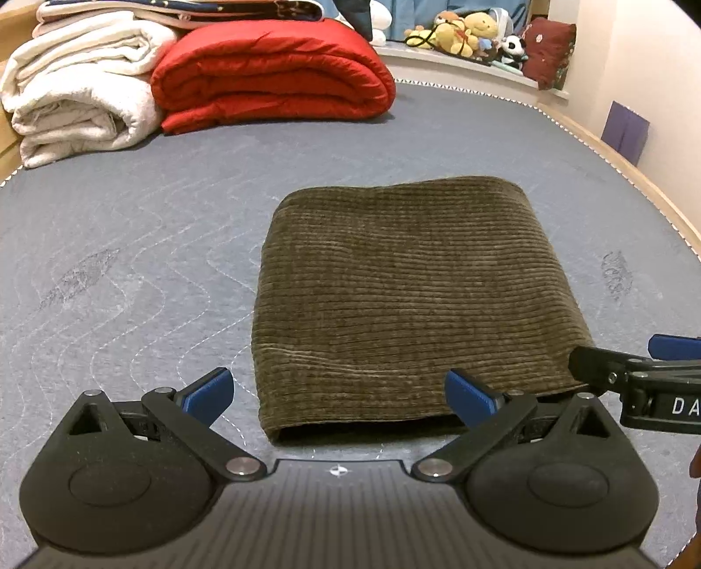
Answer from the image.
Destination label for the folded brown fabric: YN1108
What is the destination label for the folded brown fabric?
The destination label for the folded brown fabric is YN1108.
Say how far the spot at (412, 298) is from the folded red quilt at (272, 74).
~68.4 cm
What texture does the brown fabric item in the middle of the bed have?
It has a ribbed texture, with rows of lines running across it.
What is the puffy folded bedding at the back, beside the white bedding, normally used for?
Keeping warm in bed
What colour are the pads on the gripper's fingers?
Blue
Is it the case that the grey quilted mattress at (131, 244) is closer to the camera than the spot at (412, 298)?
No.
